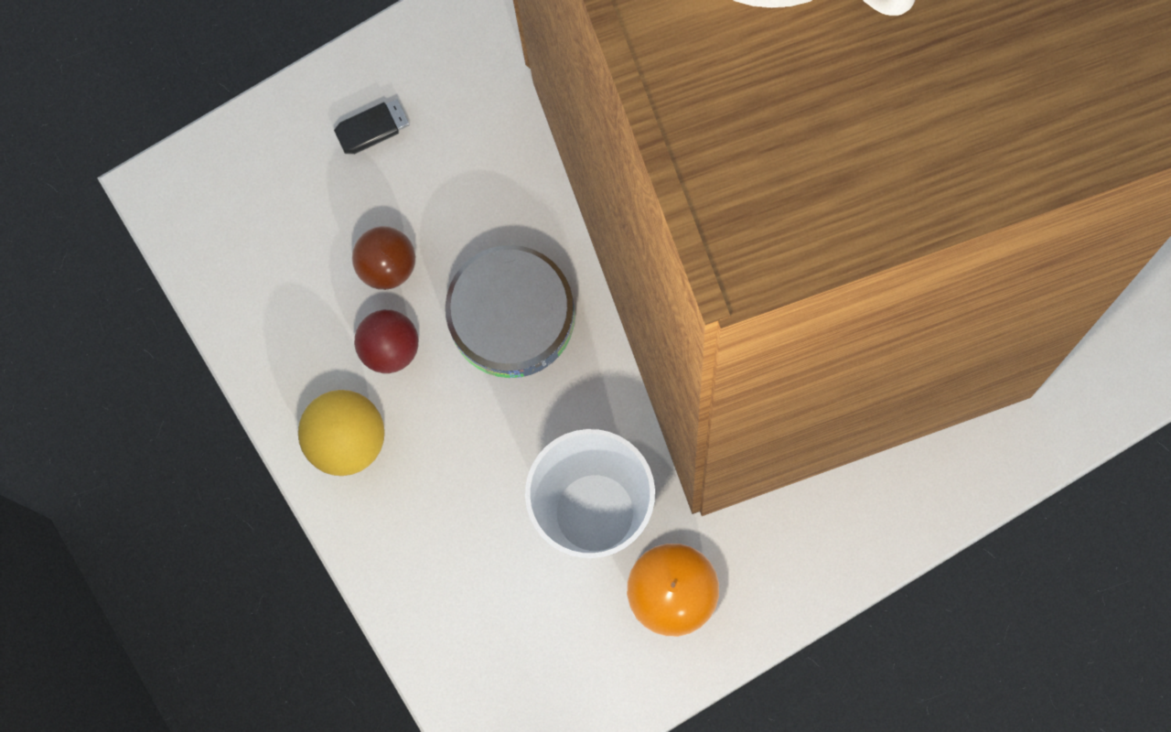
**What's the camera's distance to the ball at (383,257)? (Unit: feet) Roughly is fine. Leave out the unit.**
5

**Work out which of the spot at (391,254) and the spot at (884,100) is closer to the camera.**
spot at (884,100)

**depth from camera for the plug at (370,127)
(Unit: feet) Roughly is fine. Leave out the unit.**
5

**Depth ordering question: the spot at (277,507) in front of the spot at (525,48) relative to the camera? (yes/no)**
no

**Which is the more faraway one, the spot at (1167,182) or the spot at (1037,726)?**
spot at (1037,726)

